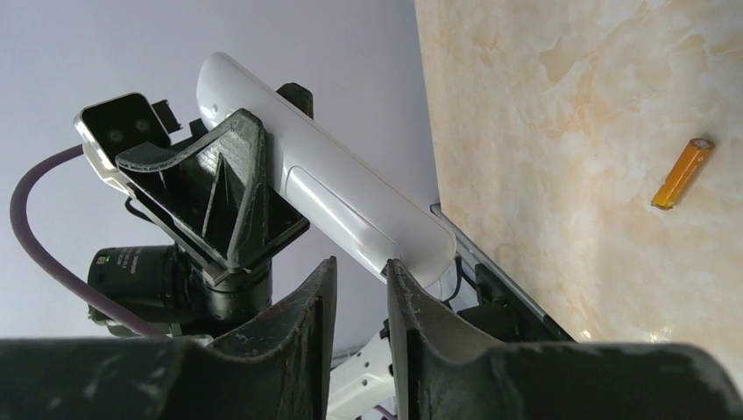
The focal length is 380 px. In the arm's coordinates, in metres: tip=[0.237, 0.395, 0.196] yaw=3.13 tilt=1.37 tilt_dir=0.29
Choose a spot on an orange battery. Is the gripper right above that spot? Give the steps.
Orange battery: pixel (695, 155)
Where the gripper would land: (430, 250)
Gap right in the image ≈ -0.024 m, after correcting for the viewing angle (in raw pixels, the point is right of the landing spot)
Gap up in the image ≈ -0.012 m, after correcting for the viewing angle (in raw pixels, the point is above the landing spot)
Image right, in the arm's axes = (cos(yaw), sin(yaw)) = (cos(3.13), sin(3.13)) = (-1.000, 0.012)
Image up, in the arm's axes = (-sin(yaw), cos(yaw)) = (-0.012, -1.000)
Move = gap right * image right + gap up * image up = -0.024 * (-1.000, 0.012) + (-0.012) * (-0.012, -1.000) = (0.024, 0.012) m
Goal = tip + move = (0.237, 0.395) + (0.024, 0.012) = (0.261, 0.407) m
Length of the move = sqrt(0.024^2 + 0.012^2) = 0.027 m
Lined up (within 0.02 m)? 0.027 >= 0.02, so no
